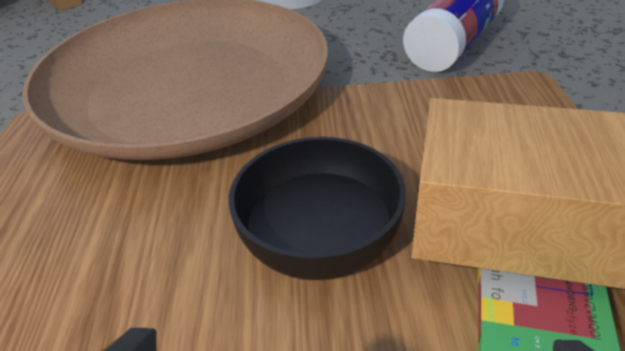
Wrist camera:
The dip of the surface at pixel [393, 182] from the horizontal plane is 84 degrees.
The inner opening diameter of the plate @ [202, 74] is 23.3 cm.
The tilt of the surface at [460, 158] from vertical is 80 degrees.
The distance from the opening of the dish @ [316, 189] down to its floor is 2.4 cm.
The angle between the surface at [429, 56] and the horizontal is 90 degrees.
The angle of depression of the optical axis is 41 degrees.
